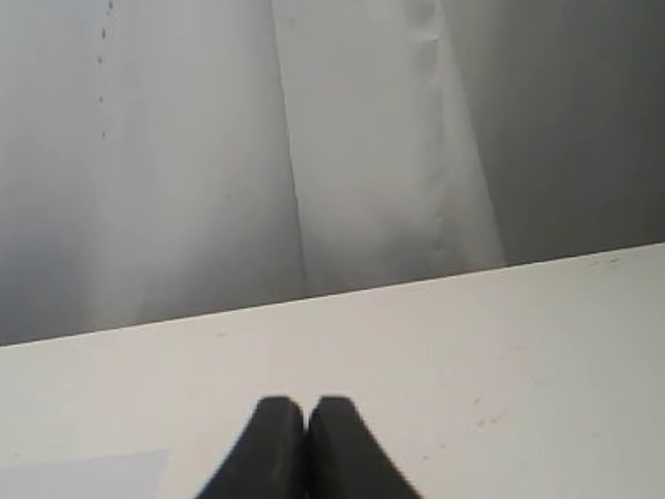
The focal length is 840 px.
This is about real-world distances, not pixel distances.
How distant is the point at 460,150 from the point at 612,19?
0.165 metres

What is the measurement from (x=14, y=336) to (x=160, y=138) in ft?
0.849

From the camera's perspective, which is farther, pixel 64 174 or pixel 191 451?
pixel 64 174

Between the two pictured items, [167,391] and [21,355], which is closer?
[167,391]

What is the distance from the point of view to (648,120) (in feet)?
2.517

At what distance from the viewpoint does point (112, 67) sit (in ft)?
2.383

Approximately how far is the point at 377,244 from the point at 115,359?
25.4 centimetres

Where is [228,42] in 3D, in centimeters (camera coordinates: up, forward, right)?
(17.3, 70.8, -8.7)

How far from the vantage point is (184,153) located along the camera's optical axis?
746mm

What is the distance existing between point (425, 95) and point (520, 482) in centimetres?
35.8

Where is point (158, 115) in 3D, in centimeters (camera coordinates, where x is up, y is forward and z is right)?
(11.7, 73.7, -15.2)

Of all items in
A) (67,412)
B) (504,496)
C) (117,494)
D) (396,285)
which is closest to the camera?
(504,496)

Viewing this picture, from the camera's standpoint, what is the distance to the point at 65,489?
1.759 ft

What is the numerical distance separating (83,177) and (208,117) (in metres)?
0.132

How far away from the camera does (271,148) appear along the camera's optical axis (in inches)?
29.15

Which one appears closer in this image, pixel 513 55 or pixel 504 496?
pixel 504 496

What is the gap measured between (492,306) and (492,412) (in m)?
0.129

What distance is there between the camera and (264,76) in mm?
719

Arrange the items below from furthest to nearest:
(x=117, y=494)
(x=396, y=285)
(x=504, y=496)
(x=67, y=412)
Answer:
(x=396, y=285), (x=67, y=412), (x=117, y=494), (x=504, y=496)

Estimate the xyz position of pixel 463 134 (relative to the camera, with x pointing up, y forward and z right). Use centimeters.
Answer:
(9.9, 74.2, 11.3)

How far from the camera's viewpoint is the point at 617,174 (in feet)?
2.551

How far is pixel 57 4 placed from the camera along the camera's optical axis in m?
0.711

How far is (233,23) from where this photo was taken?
70.4cm
